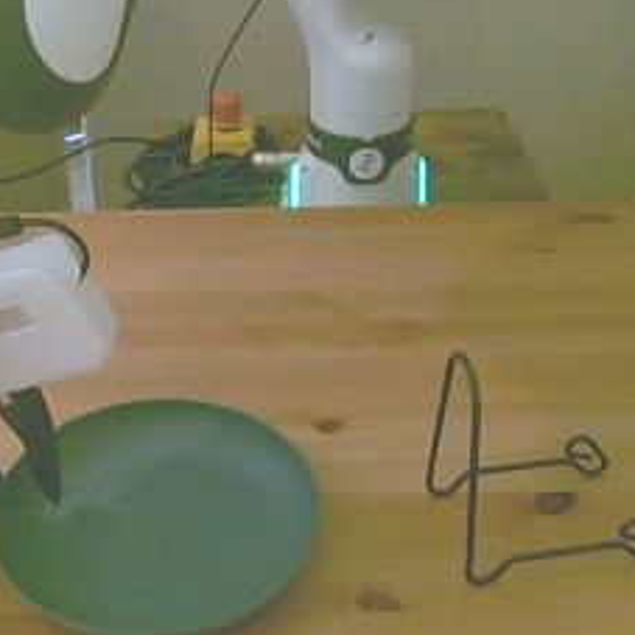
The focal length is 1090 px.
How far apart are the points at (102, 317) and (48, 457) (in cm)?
10.9
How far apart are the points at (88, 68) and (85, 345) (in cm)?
14.9
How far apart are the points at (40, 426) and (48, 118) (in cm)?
20.4
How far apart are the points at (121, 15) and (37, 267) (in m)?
0.13
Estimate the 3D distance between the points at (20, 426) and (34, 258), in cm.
11.9
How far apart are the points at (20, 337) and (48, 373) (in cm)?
2.8
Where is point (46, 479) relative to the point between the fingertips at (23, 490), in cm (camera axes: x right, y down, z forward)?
1.7, -1.1, -2.4
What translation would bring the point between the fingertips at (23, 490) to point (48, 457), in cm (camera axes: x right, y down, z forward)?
1.9, -2.5, -3.0
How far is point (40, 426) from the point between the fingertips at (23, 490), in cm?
6.2
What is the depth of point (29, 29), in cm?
46.3
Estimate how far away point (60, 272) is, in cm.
55.0
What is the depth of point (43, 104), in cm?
48.6
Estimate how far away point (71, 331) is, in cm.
55.9
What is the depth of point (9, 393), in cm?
60.0
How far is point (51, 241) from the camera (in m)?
0.54
